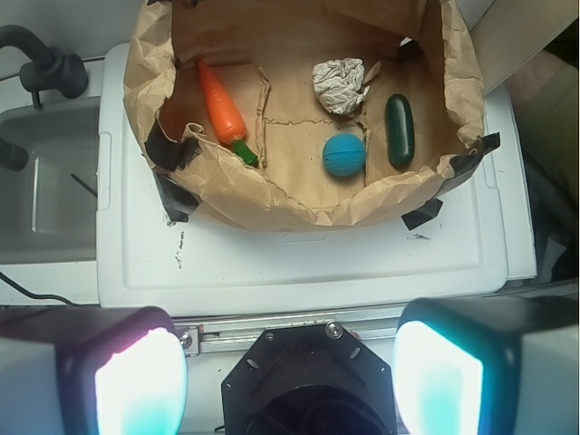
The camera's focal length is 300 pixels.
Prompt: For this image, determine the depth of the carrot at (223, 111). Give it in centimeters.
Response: 27.9

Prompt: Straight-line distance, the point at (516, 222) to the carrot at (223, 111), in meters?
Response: 0.316

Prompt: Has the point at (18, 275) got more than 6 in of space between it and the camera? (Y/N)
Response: Y.

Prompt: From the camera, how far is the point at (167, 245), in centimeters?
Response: 29.2

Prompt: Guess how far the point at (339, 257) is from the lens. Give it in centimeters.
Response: 28.9

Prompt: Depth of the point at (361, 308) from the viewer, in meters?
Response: 0.285

